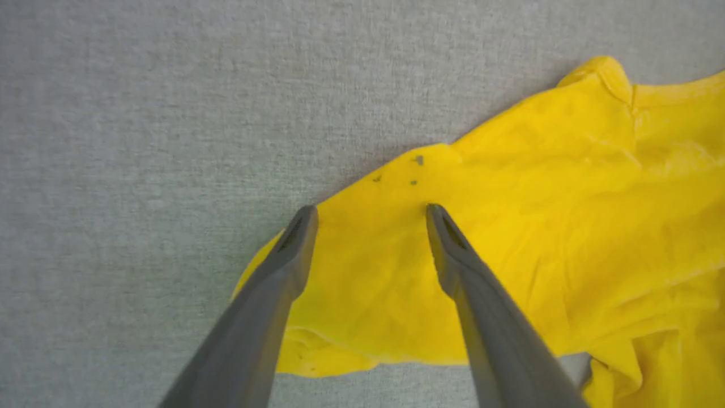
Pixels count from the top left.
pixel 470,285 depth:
7.2 cm.
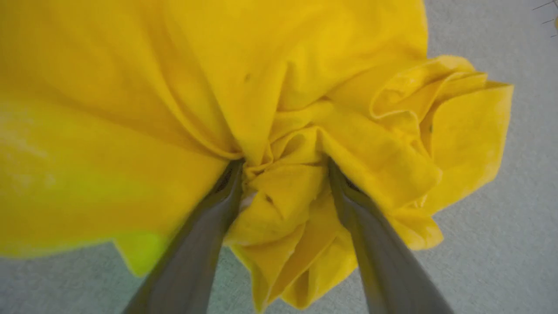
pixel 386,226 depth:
7.1 cm.
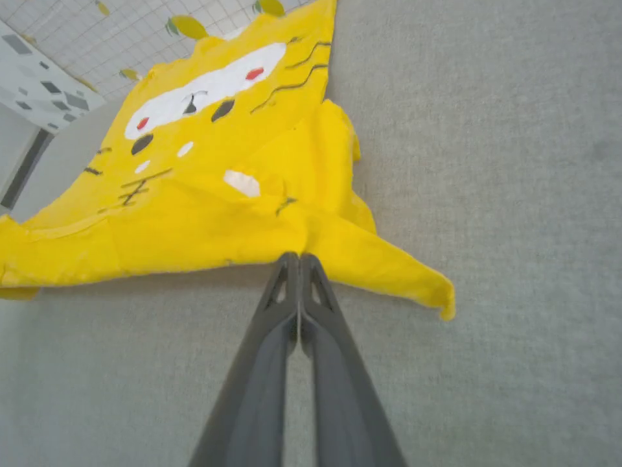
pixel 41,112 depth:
134.0 cm.
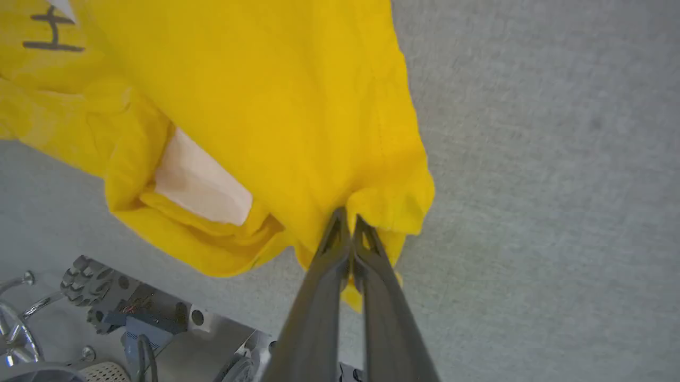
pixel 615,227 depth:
10.2 cm.
